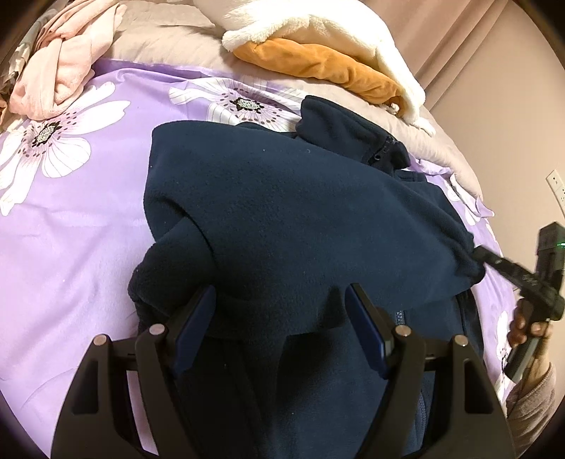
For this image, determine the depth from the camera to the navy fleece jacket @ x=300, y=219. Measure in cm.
12
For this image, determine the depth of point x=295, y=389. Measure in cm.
11
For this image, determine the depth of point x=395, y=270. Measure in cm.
15
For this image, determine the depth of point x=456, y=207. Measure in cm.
39
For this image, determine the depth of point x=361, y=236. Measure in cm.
14
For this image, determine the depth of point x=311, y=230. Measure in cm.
12
